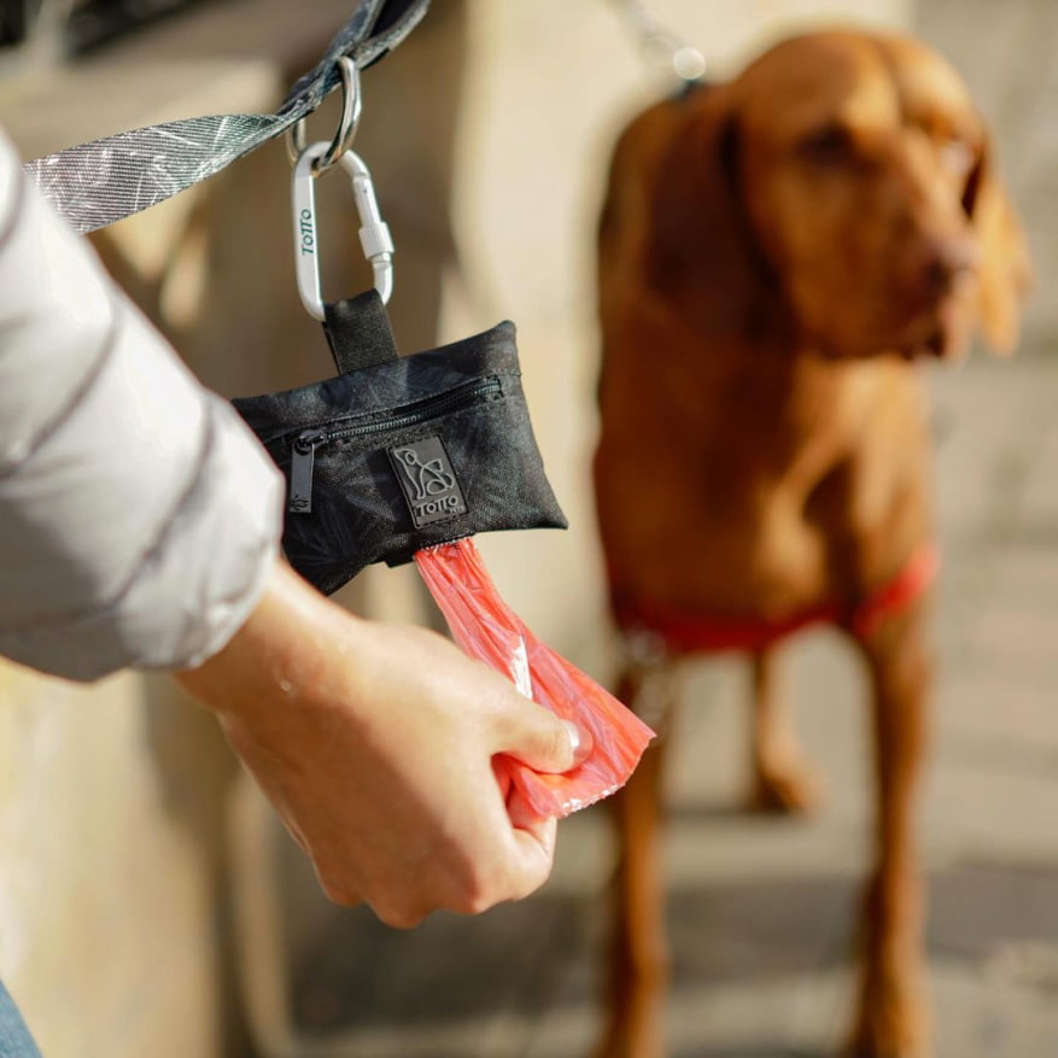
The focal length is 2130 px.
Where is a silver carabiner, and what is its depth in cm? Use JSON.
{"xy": [309, 231], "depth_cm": 63.5}
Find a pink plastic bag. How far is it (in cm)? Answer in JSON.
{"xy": [536, 683], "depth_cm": 63.8}
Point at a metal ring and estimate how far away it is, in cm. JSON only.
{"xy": [343, 126], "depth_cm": 62.0}
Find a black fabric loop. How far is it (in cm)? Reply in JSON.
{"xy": [358, 332], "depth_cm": 63.0}
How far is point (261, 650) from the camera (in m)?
0.555
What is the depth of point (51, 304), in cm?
50.6
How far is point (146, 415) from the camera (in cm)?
52.0
